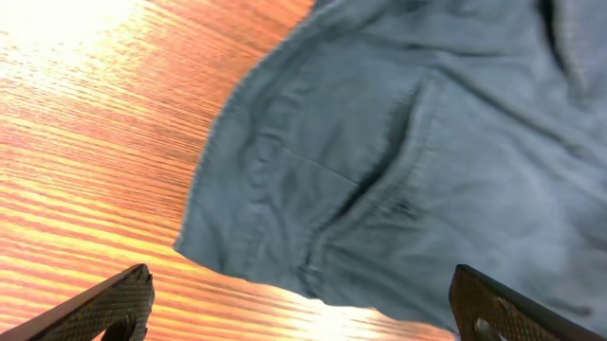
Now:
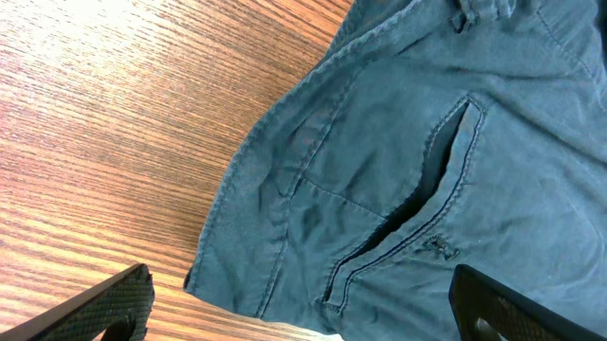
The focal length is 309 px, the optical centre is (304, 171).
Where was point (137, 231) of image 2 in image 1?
[127, 202]
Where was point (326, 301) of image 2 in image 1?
[306, 266]
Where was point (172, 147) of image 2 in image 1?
[159, 121]
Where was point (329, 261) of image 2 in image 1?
[308, 228]
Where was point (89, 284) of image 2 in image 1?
[83, 256]
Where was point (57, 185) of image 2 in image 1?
[51, 157]
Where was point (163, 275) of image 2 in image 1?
[154, 244]
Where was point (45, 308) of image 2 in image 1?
[40, 278]
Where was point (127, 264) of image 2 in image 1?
[119, 235]
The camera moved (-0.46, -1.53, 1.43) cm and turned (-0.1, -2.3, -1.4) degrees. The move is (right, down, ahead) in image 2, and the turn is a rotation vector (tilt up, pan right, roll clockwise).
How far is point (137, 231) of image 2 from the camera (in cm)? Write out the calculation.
Same point in image 1: (127, 202)
Lens distortion: small
Corrected for the turn = (127, 202) rotated by (0.1, 2.3, 1.4) degrees = (142, 197)
Disparity in y = 197 − 231 = -34 px
Pixels from centre = 197 − 171 = 26 px
Depth = (focal length × move down − pixels from centre × move ahead) ÷ disparity = (309 × (-1.53) − 26 × 1.43) ÷ (-34) = (-472.77 − 37.18) ÷ (-34) = -509.95 ÷ (-34) = 15.0 cm
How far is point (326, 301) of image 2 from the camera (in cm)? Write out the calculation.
Same point in image 1: (306, 266)
Lens distortion: small
Corrected for the turn = (306, 266) rotated by (0.1, 2.3, 1.4) degrees = (316, 266)
Disparity in y = 266 − 301 = -35 px
Pixels from centre = 266 − 171 = 95 px
Depth = (focal length × move down − pixels from centre × move ahead) ÷ disparity = (309 × (-1.53) − 95 × 1.43) ÷ (-35) = (-472.77 − 135.85) ÷ (-35) = -608.62 ÷ (-35) = 17.4 cm
